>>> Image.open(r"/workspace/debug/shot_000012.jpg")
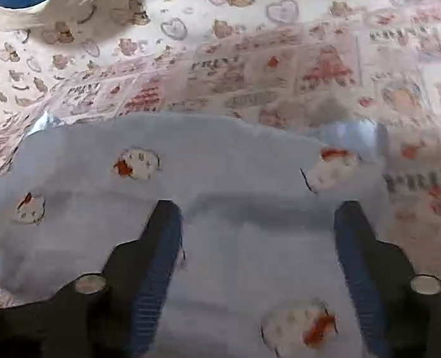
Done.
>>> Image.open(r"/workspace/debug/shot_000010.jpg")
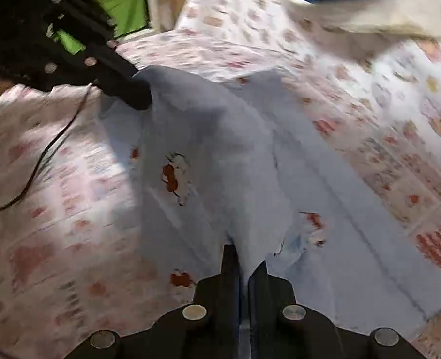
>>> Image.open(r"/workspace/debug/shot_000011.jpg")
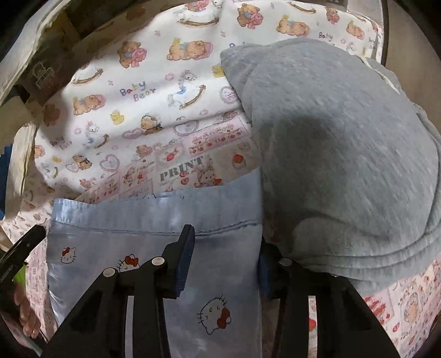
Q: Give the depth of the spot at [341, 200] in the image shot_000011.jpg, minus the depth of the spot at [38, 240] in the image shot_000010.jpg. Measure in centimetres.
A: -17.1 cm.
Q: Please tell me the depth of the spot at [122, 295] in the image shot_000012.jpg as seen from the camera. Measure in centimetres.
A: ~8.1 cm.
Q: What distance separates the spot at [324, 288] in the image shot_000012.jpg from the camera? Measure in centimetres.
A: ~16.4 cm.
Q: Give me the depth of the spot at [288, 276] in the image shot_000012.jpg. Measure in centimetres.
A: ~17.5 cm.
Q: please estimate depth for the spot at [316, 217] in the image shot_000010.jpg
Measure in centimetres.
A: ~23.7 cm.
